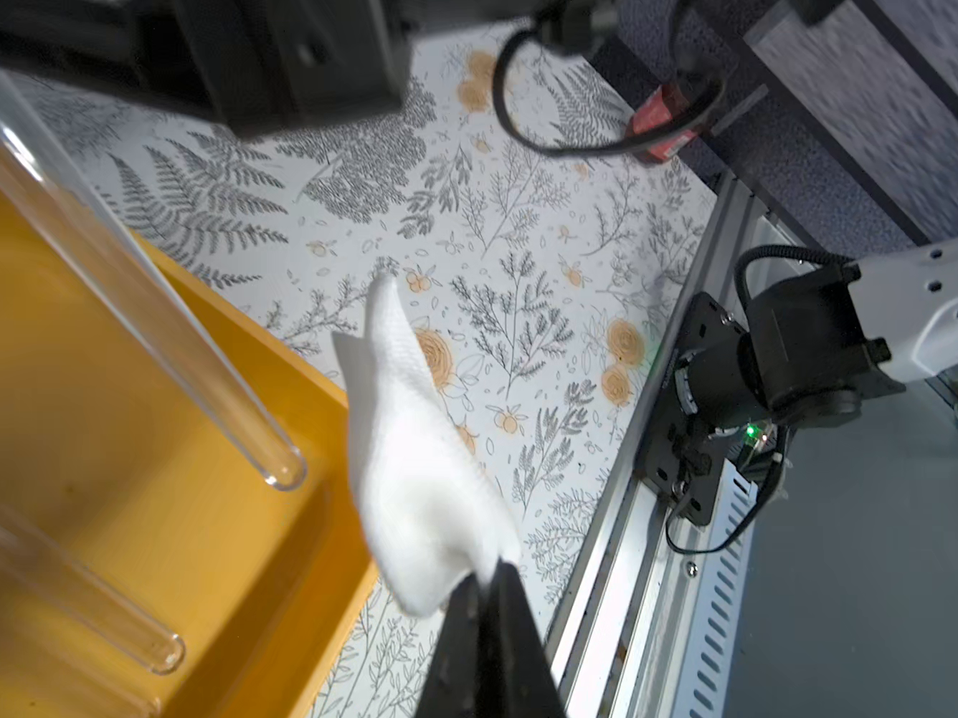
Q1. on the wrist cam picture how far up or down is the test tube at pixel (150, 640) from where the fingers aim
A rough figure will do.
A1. down: 12 cm

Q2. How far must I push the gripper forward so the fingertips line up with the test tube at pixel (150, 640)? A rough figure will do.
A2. 6 cm

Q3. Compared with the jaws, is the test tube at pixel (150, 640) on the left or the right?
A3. left

